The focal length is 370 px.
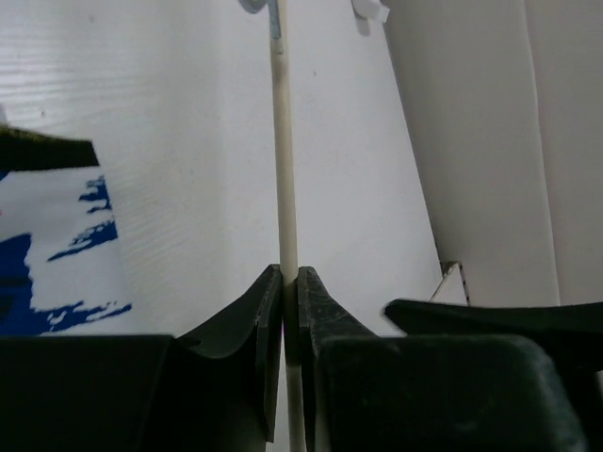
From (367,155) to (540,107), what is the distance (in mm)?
238

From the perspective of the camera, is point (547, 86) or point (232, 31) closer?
point (232, 31)

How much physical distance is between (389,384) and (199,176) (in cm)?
22.2

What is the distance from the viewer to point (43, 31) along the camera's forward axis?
0.174 metres

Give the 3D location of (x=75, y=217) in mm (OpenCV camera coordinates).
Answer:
(-100, -6, 160)

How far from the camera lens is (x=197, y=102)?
238 mm

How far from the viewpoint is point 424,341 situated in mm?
34

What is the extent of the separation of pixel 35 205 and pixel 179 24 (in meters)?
0.152

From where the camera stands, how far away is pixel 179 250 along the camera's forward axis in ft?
0.723

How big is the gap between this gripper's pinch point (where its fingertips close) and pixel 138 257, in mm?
99

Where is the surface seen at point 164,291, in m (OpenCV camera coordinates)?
(-0.080, 0.034, 0.211)

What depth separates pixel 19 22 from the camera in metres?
0.167

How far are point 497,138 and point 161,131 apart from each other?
44.2cm

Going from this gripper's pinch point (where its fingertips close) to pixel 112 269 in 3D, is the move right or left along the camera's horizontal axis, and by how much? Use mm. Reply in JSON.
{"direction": "left", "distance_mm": 81}

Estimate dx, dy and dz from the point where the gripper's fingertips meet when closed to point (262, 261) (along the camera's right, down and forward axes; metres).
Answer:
(-0.025, 0.006, 0.122)

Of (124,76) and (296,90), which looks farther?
(296,90)

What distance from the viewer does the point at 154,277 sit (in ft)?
0.679

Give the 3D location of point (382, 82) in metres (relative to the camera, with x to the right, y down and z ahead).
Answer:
(0.094, -0.180, 0.443)

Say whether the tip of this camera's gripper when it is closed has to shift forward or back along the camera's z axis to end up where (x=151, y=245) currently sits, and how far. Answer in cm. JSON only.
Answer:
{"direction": "forward", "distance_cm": 5.7}

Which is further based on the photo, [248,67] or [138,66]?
[248,67]

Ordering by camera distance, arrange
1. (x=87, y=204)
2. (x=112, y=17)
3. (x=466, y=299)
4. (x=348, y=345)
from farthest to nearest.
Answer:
(x=466, y=299)
(x=112, y=17)
(x=87, y=204)
(x=348, y=345)

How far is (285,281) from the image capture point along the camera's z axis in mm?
131

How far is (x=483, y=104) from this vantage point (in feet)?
1.582

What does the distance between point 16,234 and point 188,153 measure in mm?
111

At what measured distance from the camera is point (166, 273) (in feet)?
0.698

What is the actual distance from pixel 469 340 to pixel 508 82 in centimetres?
52.7

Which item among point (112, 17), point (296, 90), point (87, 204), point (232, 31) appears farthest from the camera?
point (296, 90)
